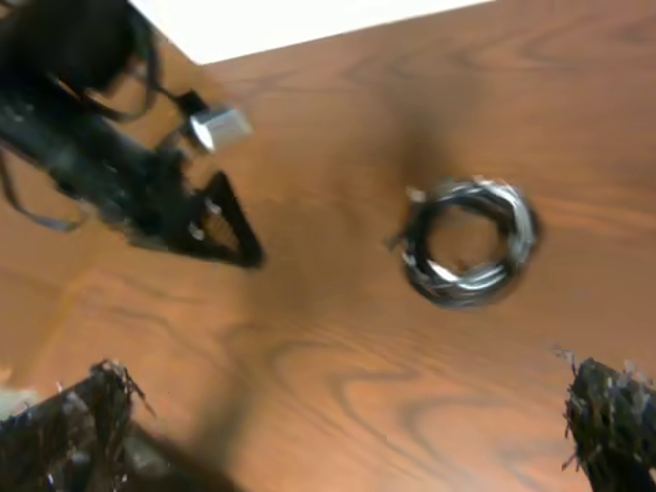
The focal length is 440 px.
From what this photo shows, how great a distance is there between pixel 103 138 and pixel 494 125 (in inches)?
16.65

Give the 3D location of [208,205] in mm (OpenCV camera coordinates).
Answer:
(-83, -28, 311)

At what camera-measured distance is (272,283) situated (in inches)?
24.44

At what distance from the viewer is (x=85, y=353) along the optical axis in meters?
0.814

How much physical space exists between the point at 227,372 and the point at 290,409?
0.123 m

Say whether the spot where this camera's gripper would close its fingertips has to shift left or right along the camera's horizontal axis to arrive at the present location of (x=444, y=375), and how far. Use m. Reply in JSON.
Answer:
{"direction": "right", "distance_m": 0.114}

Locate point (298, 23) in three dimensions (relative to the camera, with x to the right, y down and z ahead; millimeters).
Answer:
(-55, -417, 830)

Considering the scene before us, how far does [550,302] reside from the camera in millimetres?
408

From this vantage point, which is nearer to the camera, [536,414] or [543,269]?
[536,414]

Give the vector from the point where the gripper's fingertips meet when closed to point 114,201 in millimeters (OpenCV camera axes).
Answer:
(-148, -65, 209)

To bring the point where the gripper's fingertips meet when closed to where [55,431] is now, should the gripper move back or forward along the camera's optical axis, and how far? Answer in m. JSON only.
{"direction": "back", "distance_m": 0.022}

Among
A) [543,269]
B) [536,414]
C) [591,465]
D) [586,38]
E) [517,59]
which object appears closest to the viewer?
[591,465]

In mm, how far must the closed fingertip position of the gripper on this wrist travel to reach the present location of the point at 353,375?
413

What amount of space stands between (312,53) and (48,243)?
0.641m

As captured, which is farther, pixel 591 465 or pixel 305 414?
pixel 305 414

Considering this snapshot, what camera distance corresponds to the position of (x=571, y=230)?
0.424 meters

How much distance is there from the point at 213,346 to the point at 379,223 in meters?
0.293

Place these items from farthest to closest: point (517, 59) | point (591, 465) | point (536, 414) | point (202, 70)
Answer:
point (202, 70)
point (517, 59)
point (536, 414)
point (591, 465)

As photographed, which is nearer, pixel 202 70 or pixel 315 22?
pixel 315 22

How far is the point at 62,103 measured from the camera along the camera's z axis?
291 mm

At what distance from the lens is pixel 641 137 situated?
42.3 cm

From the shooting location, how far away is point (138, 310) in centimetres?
77.3

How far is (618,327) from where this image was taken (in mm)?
370

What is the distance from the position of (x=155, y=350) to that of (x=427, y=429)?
0.462 metres

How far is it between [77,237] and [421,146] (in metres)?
0.745

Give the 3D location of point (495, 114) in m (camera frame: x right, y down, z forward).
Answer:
(0.203, -0.160, 0.531)

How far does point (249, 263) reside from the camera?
0.339 metres
